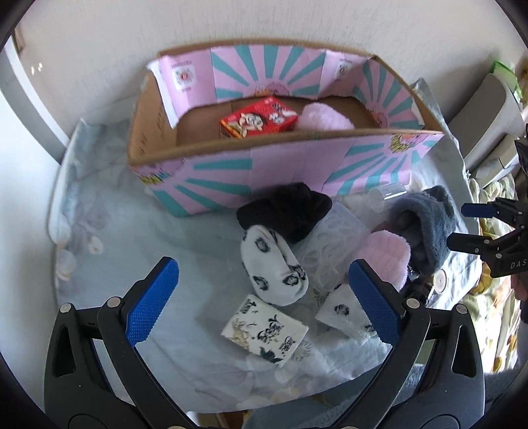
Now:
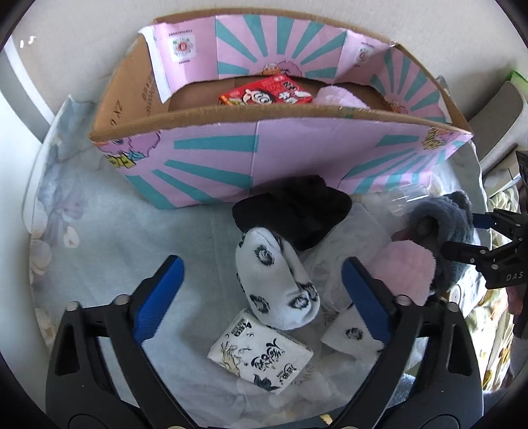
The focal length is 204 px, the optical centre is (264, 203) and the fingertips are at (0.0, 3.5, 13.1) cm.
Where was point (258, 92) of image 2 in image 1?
[251, 115]
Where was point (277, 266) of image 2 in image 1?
[273, 253]
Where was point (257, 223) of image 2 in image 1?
[256, 222]
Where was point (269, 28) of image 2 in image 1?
[257, 56]
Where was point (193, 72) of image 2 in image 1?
[194, 98]
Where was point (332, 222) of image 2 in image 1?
[317, 219]
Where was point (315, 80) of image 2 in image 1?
[301, 97]
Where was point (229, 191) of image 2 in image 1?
[233, 199]
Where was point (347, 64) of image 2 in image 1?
[329, 80]
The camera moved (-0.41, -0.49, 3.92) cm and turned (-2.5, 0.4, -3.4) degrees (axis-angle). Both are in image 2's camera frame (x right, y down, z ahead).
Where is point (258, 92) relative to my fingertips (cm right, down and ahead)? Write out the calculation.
Match in image 1: (251, 115)
Lens distortion: too large to triangulate
Depth ~ 17.9 cm
Right of the camera ~ -0.6 cm
Down from the camera ~ -10.9 cm
From the fingertips = (right, down, depth) - fingertips = (-0.6, -10.9, 17.9) - (0.0, 3.5, 13.1) = (-0.6, -14.4, 4.8) cm
Is that point where the fingertips would close? no
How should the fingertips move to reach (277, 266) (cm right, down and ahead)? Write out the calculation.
Match in image 1: (273, 253)
Lens distortion: too large to triangulate
Depth ~ 11.6 cm
Right of the camera = (x - centre x) * depth / focal length = (277 - 264) * 11.6 / 204 = 0.7 cm
Down from the camera = (y - centre y) * depth / focal length = (266 - 203) * 11.6 / 204 = 3.6 cm
From the fingertips = (right, down, depth) - fingertips = (0.7, 3.6, 11.6) - (0.0, 3.5, 13.1) = (0.7, 0.1, -1.5) cm
Is that point where the fingertips would close? yes
